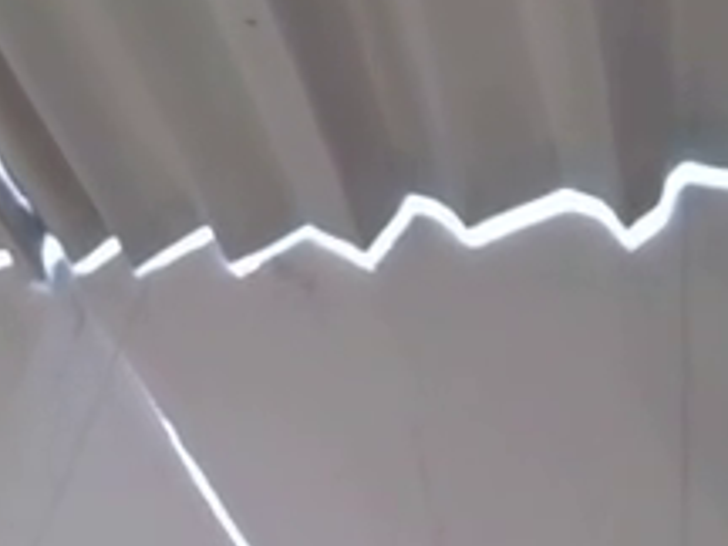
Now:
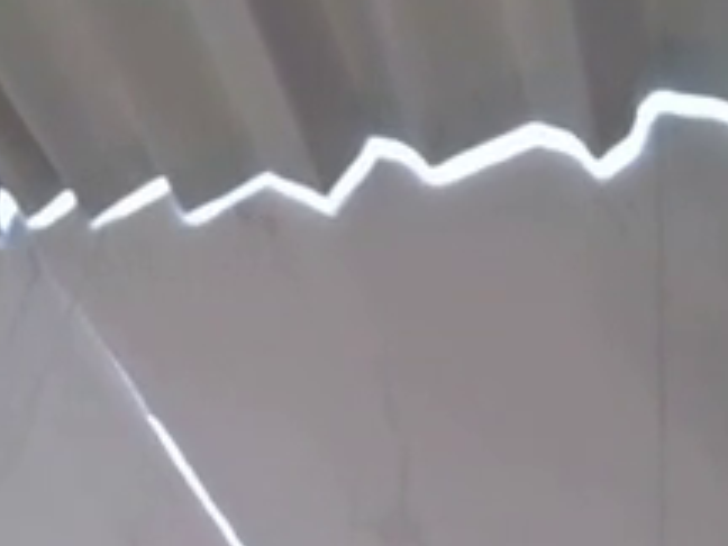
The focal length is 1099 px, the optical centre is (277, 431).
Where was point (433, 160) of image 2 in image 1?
[469, 220]
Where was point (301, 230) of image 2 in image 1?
[340, 285]
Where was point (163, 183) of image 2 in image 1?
[207, 232]
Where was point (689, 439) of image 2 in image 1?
[710, 512]
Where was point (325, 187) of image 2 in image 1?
[364, 242]
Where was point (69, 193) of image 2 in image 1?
[113, 241]
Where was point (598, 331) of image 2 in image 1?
[625, 400]
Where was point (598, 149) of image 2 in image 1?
[627, 218]
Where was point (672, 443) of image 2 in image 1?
[694, 514]
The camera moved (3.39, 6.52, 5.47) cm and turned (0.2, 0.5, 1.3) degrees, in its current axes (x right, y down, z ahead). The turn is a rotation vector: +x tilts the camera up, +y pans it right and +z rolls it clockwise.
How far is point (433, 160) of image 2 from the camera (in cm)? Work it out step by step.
Same point in image 1: (469, 220)
Lens distortion: small
Without the rotation = (469, 220) rotated by (-0.2, -0.5, -1.3) degrees = (454, 220)
Parallax in y = 220 - 160 = 60 px
Pixels from centre = 220 - 431 = -211 px
Depth = (focal length × move down - pixels from centre × move ahead) / parallax = (1099 × 6.52 - (-211) × 5.47) / 60 = (7165.48 - (-1154.17)) / 60 = 8319.65 / 60 = 138.7 cm
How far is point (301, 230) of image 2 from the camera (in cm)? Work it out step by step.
Same point in image 1: (340, 285)
Lens distortion: small
Without the rotation = (340, 285) rotated by (-0.2, -0.5, -1.3) degrees = (327, 288)
Parallax in y = 288 - 230 = 58 px
Pixels from centre = 288 - 431 = -143 px
Depth = (focal length × move down - pixels from centre × move ahead) / parallax = (1099 × 6.52 - (-143) × 5.47) / 58 = (7165.48 - (-782.21)) / 58 = 7947.69 / 58 = 137.0 cm
